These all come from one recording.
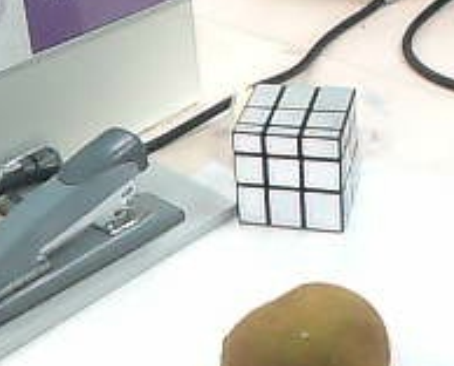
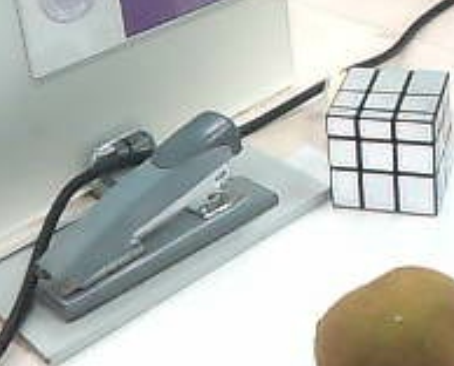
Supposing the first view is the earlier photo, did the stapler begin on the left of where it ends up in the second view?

yes

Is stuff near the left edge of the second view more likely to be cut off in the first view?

yes

